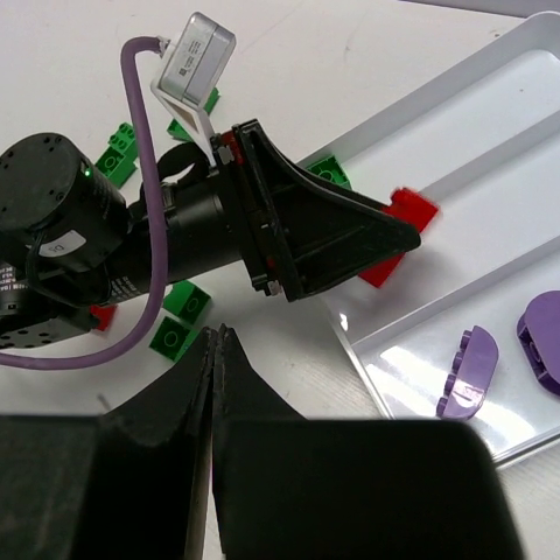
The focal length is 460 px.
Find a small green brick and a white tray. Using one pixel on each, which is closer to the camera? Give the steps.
Small green brick: at (172, 335), depth ≈ 40.1 cm
White tray: at (503, 139), depth ≈ 36.3 cm
Compare the depths: 36.3 < 40.1
Answer: white tray
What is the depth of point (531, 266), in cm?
32.5
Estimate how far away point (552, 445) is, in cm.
27.9
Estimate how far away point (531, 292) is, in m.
0.320
